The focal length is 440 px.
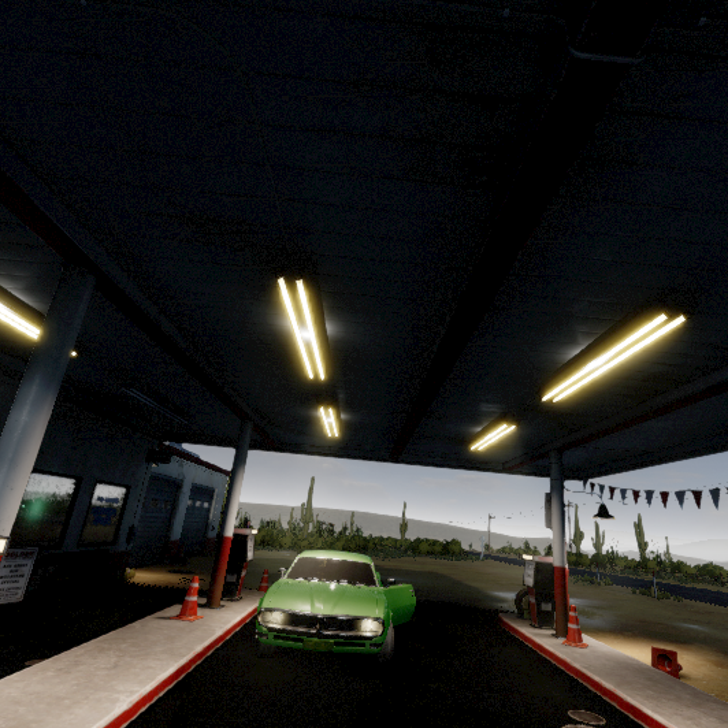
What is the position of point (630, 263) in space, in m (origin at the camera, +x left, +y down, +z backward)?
(-2.25, -0.84, -3.64)

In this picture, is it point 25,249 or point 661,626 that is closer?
point 25,249

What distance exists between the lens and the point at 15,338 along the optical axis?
703 cm

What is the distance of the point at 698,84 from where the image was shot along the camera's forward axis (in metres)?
2.23

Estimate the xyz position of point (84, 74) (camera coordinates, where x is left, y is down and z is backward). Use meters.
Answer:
(1.59, -1.64, -2.60)

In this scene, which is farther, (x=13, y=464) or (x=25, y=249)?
(x=25, y=249)

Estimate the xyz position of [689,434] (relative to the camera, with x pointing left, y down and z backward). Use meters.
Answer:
(-6.44, 1.41, -8.42)

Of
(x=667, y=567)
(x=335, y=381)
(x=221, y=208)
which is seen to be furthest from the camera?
(x=667, y=567)

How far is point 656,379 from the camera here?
235 inches

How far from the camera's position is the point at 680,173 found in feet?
9.00

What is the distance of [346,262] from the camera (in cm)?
408

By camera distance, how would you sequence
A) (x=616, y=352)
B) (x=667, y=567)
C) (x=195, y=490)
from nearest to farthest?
1. (x=616, y=352)
2. (x=195, y=490)
3. (x=667, y=567)

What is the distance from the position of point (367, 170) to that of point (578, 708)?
7020 millimetres

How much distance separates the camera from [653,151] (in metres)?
2.62

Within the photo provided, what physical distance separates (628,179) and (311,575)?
302 inches

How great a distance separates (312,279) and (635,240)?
9.32 feet

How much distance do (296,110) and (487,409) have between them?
260 inches

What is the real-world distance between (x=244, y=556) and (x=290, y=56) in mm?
9897

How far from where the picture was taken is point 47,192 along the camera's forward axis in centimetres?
354

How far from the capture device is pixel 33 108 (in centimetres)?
287

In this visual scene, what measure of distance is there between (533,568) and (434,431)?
392 centimetres

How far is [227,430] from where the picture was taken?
41.9ft

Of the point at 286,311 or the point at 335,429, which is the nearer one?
the point at 286,311
